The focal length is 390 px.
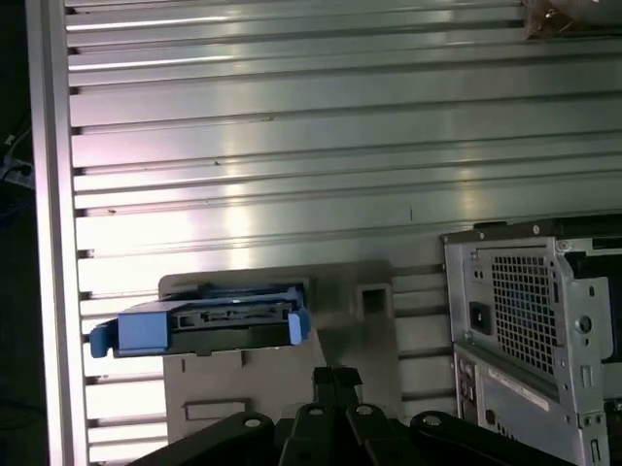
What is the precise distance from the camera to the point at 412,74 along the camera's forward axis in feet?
1.247

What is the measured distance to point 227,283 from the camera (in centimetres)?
36.3

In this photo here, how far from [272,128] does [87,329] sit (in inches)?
10.27

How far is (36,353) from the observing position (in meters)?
1.154

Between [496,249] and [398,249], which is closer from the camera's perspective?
[496,249]

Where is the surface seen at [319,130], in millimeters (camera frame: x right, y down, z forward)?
(10, -104, 376)

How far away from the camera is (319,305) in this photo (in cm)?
36.1

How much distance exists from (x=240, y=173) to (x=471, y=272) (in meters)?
0.232

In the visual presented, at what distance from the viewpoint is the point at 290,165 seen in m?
0.375

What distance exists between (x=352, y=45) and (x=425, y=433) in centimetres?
36.8

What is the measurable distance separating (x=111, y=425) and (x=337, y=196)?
0.306 m

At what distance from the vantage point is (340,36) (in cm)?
38.1

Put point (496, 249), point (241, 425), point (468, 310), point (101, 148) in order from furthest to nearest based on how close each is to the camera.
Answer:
point (101, 148) → point (468, 310) → point (496, 249) → point (241, 425)

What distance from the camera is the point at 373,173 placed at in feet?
1.231

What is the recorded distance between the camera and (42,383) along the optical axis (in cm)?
115.2

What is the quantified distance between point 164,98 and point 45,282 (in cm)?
21.1

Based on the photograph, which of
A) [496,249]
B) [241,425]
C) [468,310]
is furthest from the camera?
[468,310]

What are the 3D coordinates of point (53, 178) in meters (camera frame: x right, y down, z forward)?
(-0.246, -0.057, 0.369)

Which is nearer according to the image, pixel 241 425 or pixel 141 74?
pixel 241 425

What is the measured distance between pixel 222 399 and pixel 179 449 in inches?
11.05

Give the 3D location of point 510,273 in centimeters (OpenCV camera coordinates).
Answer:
(14.6, 2.6, 27.7)

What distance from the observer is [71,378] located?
1.183ft
